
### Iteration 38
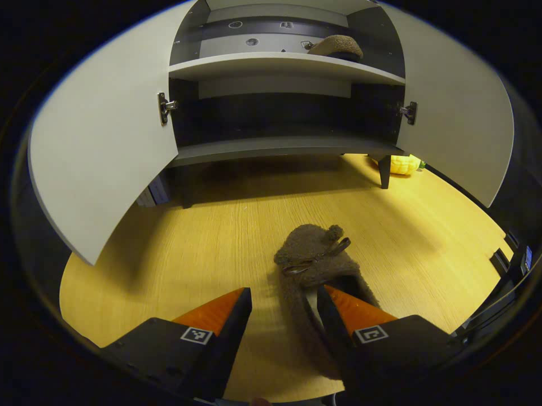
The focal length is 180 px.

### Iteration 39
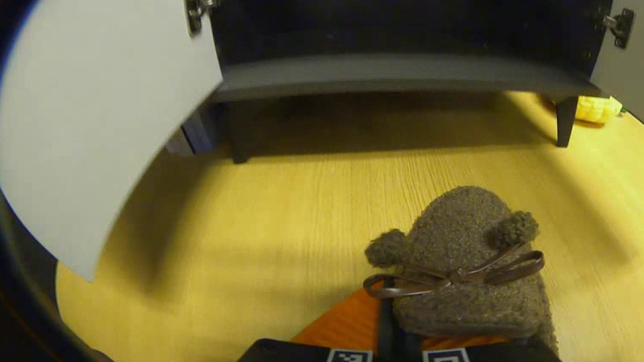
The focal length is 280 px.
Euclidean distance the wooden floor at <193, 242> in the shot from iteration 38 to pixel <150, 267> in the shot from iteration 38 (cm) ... 9.5
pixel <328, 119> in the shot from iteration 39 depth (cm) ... 41.6
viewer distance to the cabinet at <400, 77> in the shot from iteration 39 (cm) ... 23.3
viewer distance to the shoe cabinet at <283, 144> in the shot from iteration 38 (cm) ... 30.9
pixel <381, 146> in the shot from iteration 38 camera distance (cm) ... 31.2
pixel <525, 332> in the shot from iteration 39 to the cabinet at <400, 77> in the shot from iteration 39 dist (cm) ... 24.7
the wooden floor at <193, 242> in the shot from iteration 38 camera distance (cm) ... 28.2
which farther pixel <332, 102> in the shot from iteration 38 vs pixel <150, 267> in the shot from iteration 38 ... pixel <332, 102> in the shot from iteration 38
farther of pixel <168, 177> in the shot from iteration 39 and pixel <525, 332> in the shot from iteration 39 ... pixel <168, 177> in the shot from iteration 39
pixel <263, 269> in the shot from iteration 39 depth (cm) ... 25.0
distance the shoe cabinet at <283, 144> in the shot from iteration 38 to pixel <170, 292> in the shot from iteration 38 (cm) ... 33.2
